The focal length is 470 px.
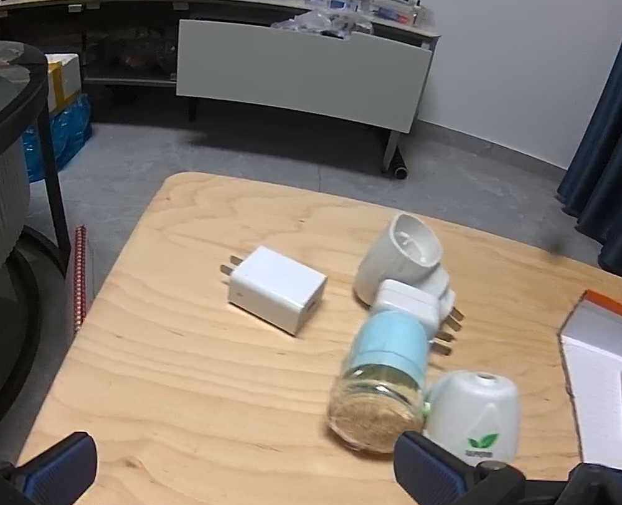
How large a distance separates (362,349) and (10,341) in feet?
2.178

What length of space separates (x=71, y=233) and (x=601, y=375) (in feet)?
3.095

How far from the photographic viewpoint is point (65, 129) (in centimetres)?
103.8

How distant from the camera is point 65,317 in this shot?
716mm

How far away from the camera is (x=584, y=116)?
1485mm

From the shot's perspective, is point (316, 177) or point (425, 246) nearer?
point (425, 246)

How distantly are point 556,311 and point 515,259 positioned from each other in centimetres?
6.6

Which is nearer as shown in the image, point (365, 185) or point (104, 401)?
point (104, 401)

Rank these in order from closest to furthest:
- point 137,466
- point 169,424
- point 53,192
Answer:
point 137,466
point 169,424
point 53,192

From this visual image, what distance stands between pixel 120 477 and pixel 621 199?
5.263 ft

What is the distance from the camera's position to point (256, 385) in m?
0.247

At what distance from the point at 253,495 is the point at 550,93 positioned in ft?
5.609

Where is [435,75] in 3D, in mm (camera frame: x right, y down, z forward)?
(439, -622, 1496)

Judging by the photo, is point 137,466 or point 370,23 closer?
point 137,466

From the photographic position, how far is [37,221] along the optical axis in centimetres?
87.8

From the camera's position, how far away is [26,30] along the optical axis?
103.9 cm

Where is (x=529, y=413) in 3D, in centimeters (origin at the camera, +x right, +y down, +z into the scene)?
(14.7, 9.8, 26.9)

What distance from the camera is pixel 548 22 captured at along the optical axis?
4.267ft

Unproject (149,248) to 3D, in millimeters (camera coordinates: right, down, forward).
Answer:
(-115, -5, 320)

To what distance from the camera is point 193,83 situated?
3.509 ft

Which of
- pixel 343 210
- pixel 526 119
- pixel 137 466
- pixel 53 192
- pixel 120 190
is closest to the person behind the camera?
pixel 137 466

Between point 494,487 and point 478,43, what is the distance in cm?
162.2

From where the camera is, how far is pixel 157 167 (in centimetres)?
114.3
